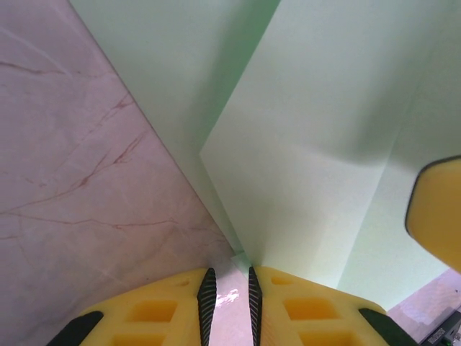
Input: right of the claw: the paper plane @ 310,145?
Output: Yes.
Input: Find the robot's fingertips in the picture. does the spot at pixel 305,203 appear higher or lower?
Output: Higher.
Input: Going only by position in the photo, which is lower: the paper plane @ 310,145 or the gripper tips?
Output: The gripper tips.
